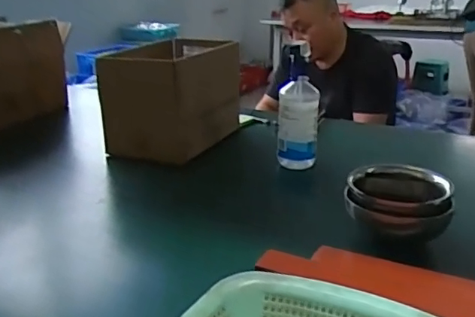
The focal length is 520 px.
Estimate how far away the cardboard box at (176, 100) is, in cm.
98.3
